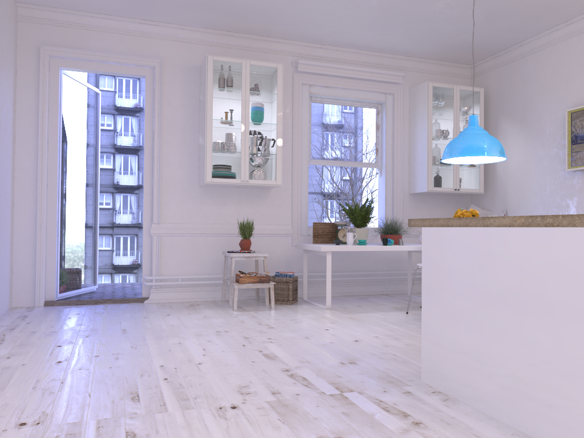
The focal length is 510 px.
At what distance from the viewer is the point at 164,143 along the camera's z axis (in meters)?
5.36

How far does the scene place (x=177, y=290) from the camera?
5.37 meters

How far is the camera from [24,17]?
16.2ft

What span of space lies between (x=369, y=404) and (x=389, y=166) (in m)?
4.38

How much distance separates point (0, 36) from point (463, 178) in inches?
198

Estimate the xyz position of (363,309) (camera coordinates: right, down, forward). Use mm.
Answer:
(695, 883, 4912)

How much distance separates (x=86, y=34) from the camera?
5127 mm

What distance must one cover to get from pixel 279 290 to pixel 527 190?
3042 mm

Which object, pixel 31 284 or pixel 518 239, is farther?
pixel 31 284

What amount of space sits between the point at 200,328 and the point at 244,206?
1974mm

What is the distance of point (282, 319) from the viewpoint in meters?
4.35

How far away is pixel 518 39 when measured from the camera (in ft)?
18.7

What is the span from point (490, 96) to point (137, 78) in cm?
558

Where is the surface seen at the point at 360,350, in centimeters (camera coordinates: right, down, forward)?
(44, 85, 327)

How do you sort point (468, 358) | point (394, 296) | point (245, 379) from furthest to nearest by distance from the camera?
point (394, 296)
point (245, 379)
point (468, 358)

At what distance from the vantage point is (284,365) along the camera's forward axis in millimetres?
2888

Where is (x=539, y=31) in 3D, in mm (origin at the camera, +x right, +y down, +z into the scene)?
(2665, -2019, 5451)

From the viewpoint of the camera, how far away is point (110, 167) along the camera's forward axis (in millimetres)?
8333

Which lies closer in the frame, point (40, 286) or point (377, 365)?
point (377, 365)

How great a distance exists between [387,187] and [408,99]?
1153 mm

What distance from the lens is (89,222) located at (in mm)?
5896

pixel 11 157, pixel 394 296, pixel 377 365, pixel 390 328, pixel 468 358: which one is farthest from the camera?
pixel 394 296

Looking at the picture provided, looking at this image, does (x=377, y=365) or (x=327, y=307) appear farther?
(x=327, y=307)
